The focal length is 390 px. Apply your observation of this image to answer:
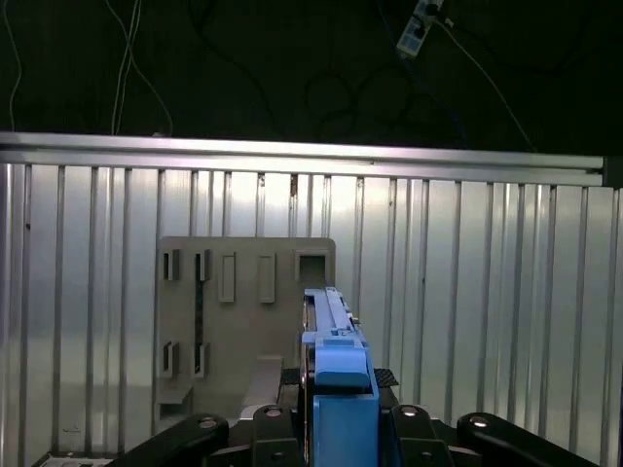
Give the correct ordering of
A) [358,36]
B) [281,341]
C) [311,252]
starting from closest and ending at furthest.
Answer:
[311,252] < [281,341] < [358,36]

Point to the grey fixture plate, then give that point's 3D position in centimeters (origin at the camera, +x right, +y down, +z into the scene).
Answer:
(244, 293), at (-7.6, 6.5, 45.6)

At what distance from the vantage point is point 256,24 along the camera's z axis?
50.99 inches

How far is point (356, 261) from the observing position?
0.471 metres

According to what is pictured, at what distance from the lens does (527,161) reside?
0.468 meters

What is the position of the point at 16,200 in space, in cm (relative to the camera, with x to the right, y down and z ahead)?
(-35.2, -4.4, 45.8)

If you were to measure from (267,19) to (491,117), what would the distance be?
0.828 meters

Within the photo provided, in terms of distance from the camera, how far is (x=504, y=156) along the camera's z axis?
46.7 cm

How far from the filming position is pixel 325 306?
20.2cm

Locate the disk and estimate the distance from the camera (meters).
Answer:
(330, 326), 0.168 meters

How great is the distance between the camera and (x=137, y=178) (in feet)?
1.513

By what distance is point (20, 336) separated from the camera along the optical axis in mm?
462

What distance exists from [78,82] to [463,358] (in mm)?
1442

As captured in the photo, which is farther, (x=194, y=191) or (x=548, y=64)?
(x=548, y=64)

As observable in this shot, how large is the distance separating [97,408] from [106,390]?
0.024 metres

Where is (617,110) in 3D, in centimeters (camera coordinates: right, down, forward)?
(106.9, -44.2, 132.4)

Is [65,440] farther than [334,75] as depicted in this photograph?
No

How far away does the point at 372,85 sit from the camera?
51.05 inches

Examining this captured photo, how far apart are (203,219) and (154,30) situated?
1.145 metres
